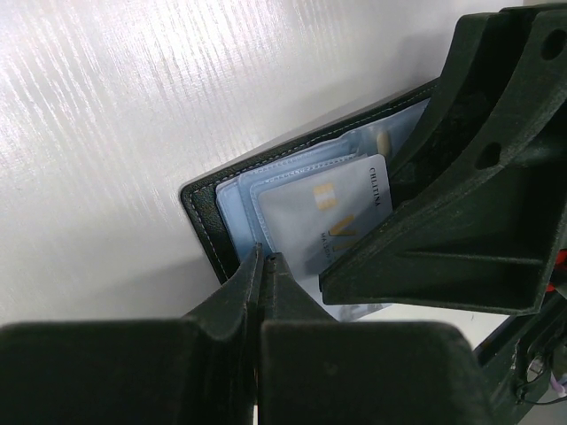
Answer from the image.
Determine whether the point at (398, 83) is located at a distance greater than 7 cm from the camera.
Yes

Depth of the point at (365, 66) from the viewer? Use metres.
0.164 m

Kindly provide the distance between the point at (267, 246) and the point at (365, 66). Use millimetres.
97 mm

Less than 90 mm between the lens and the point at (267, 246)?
No

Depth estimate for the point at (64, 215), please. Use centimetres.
11.6 cm

